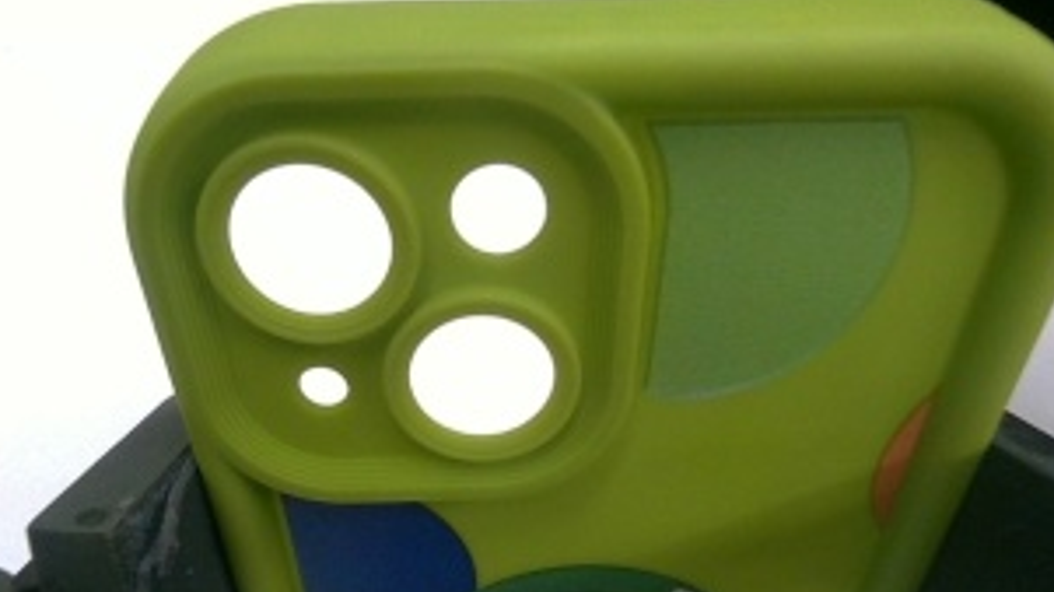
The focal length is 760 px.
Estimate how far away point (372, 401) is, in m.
0.071
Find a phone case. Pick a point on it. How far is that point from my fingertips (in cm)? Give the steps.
Where the fingertips would meet: at (555, 450), depth: about 11.2 cm
Phone case: at (621, 422), depth: about 7.1 cm
Ahead = object depth - fingertip depth = 7.1 - 11.2 = -4.1 cm
Right of the fingertips: about 0.2 cm
Down from the fingertips: about -0.5 cm
Straight-line distance = sqrt(ahead^2 + right^2 + down^2) = sqrt((-4.1)^2 + 0.2^2 + (-0.5)^2) = 4.1 cm
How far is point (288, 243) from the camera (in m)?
0.260
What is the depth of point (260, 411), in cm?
7.2
